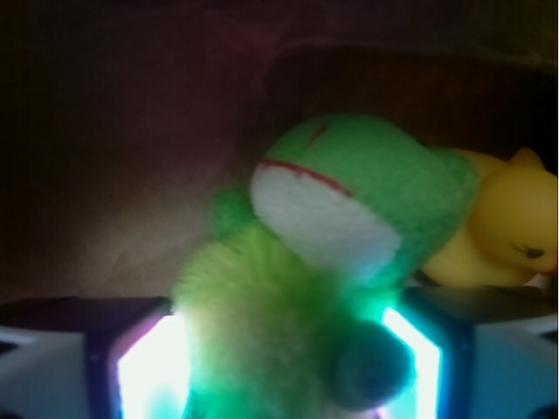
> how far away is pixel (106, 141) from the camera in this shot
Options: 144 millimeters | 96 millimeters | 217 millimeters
96 millimeters
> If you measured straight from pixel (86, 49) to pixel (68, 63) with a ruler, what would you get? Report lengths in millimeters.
8 millimeters
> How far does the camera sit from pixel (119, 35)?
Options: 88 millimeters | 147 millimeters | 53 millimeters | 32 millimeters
88 millimeters
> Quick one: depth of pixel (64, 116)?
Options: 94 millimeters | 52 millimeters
94 millimeters
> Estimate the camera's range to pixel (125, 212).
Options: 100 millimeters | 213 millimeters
100 millimeters
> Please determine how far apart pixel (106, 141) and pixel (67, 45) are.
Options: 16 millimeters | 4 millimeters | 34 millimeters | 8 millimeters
34 millimeters
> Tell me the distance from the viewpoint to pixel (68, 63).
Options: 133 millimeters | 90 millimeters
90 millimeters
